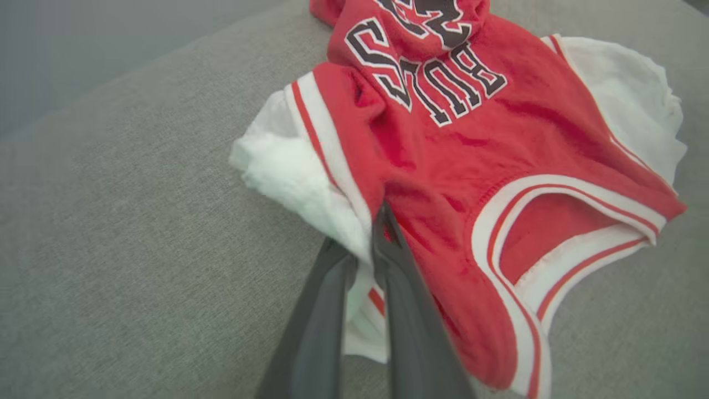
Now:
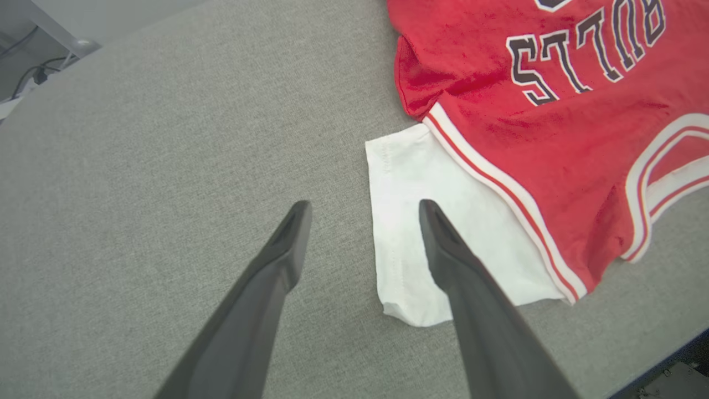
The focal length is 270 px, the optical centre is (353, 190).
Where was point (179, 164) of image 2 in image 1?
out of view
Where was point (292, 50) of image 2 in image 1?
[109, 219]
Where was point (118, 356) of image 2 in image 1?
out of view
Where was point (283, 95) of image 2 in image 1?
[96, 306]
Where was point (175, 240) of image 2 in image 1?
out of view
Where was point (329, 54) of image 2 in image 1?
[167, 217]
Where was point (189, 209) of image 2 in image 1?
out of view
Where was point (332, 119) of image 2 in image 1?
[179, 337]
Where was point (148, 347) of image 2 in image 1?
out of view
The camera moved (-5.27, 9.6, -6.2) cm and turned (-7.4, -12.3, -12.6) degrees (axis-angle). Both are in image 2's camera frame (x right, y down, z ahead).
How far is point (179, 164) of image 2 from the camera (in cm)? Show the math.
In image 1: out of view, so can't triangulate
Depth by eye: about 21.9 cm
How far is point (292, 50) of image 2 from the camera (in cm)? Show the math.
In image 1: (109, 219)
Lens distortion: too large to triangulate
Depth by eye: about 24.8 cm
